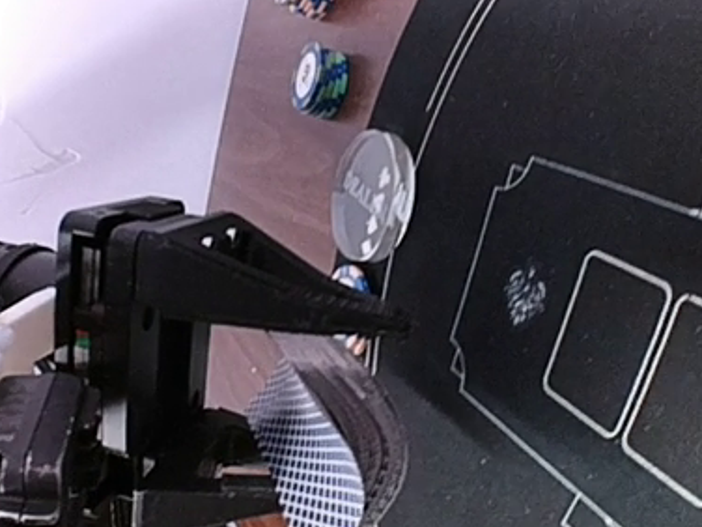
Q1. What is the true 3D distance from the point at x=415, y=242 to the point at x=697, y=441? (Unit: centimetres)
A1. 14.7

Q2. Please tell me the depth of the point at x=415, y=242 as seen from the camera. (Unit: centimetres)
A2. 26.0

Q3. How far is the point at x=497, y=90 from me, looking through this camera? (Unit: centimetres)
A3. 22.1

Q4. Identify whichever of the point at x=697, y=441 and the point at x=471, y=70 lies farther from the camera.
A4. point at x=471, y=70

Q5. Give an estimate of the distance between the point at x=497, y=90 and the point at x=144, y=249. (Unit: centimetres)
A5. 13.6

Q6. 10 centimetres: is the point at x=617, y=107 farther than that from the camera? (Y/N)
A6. Y

